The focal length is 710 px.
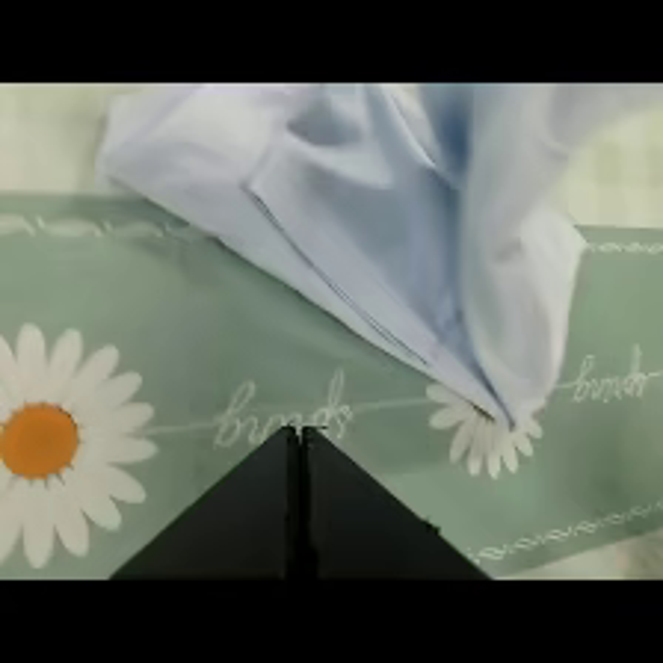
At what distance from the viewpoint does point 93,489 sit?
36.3 centimetres

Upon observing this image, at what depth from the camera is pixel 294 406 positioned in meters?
0.433

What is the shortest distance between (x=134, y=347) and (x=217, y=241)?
83mm

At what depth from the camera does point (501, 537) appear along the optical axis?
510mm

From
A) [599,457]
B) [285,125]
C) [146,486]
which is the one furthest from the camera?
[599,457]

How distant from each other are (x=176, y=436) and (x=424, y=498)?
0.181m

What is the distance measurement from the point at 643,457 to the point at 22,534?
50.2cm

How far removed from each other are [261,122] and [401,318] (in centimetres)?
15.8

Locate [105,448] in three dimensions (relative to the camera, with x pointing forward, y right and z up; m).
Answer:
(0.369, -0.106, -0.055)

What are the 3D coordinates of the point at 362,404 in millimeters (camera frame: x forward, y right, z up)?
(460, 35, -39)

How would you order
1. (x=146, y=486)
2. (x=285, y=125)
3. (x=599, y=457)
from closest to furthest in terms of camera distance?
1. (x=146, y=486)
2. (x=285, y=125)
3. (x=599, y=457)

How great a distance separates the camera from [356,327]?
1.529 ft

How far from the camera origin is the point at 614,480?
58.5 cm

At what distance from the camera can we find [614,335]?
60.9cm

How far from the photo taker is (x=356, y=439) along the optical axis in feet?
1.488

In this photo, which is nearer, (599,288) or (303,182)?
(303,182)

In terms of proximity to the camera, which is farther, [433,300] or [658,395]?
[658,395]

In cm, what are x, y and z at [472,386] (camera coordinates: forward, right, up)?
(51.3, 11.8, -3.1)

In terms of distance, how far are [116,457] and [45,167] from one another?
0.518 ft

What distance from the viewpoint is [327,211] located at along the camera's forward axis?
1.523 feet

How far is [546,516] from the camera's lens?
0.537 meters

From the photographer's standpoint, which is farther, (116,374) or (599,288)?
(599,288)

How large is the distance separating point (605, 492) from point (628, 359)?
0.120m
